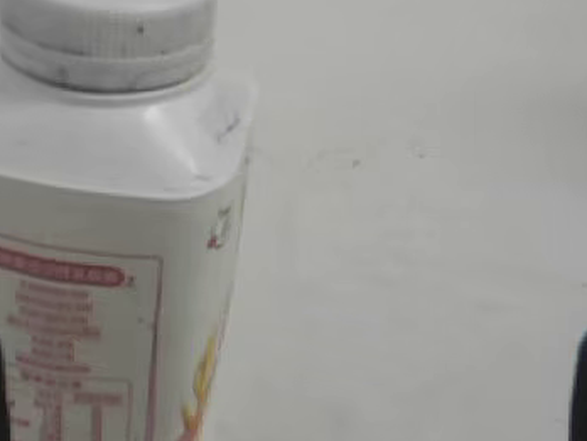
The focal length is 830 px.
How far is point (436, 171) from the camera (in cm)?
35.3
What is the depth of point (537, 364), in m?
0.261
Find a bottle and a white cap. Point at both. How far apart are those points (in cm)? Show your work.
Bottle: pixel (86, 159), depth ≈ 14.4 cm
White cap: pixel (100, 21), depth ≈ 14.0 cm
Offset in the image plane ≈ 2.4 cm
Depth offset = 14.4 - 14.0 = 0.4 cm
Total distance = √(offset in the image plane² + depth offset²) = √(2.4² + 0.4²) = 2.4 cm
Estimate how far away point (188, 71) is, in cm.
15.3
